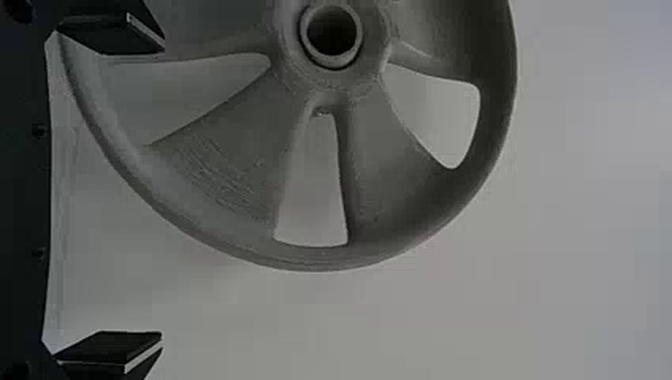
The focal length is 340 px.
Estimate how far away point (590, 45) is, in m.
0.372
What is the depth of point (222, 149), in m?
0.208
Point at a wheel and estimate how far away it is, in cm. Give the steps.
Pixel: (206, 170)
Opposite edges: (95, 135), (504, 135)
Apparent span = 504 - 95 = 409 px
Physical span ~ 25.5 cm
Depth = focal length * physical span / apparent span = 340 * 25.5 / 409 = 21.2 cm
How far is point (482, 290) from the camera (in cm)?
33.6
